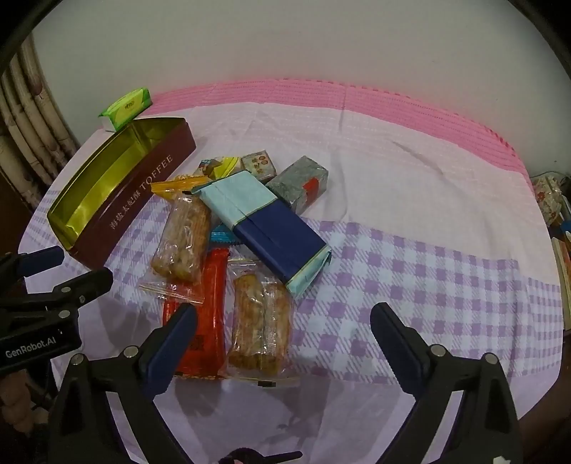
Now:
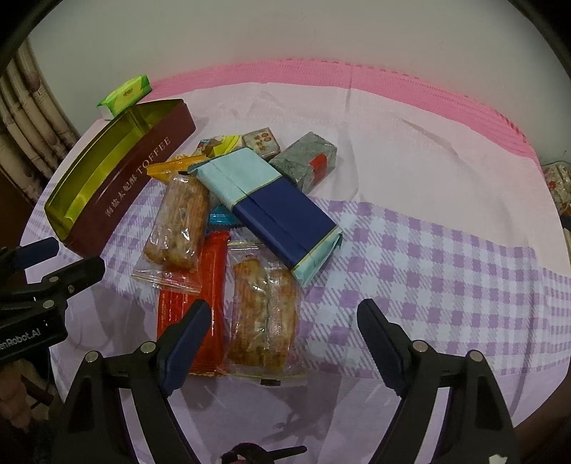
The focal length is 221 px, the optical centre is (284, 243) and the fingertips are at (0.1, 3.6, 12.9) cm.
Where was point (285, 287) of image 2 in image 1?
[280, 299]
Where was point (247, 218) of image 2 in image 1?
[245, 237]
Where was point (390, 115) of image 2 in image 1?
[380, 136]
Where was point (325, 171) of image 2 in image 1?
[317, 193]
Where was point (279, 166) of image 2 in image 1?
[275, 189]
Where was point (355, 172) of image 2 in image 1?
[345, 193]
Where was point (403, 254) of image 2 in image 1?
[387, 270]
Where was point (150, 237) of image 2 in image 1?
[156, 251]
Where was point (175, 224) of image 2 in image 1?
[180, 240]
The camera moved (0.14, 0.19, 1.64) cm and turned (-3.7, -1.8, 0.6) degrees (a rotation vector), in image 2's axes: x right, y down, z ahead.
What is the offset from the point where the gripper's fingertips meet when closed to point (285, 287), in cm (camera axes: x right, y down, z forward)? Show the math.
In image 1: (280, 299)
Lens distortion: small
Corrected for the turn = (280, 299) rotated by (3.7, 1.8, -0.6) degrees = (287, 284)
Parallax in y = 284 - 287 = -3 px, too small to triangulate
Depth by eye ~ 13.7 cm
Right of the camera = (x - centre x) * depth / focal length = (285 - 284) * 13.7 / 221 = 0.1 cm
Down from the camera = (y - centre y) * depth / focal length = (287 - 243) * 13.7 / 221 = 2.7 cm
Offset = (right, down, depth) - fingertips = (0.1, 2.7, 13.7) - (0.1, 3.6, 12.9) = (0.0, -0.9, 0.8) cm
Between the fingers? maybe
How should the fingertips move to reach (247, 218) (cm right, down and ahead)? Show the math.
In image 1: (245, 237)
Lens distortion: small
Corrected for the turn = (245, 237) rotated by (3.7, 1.8, -0.6) degrees = (252, 223)
Parallax in x = 252 - 247 = 5 px, too small to triangulate
Depth by eye ~ 13.9 cm
Right of the camera = (x - centre x) * depth / focal length = (247 - 284) * 13.9 / 221 = -2.3 cm
Down from the camera = (y - centre y) * depth / focal length = (218 - 243) * 13.9 / 221 = -1.6 cm
Offset = (right, down, depth) - fingertips = (-2.3, -1.6, 13.9) - (0.1, 3.6, 12.9) = (-2.4, -5.2, 1.0) cm
Between the fingers? no
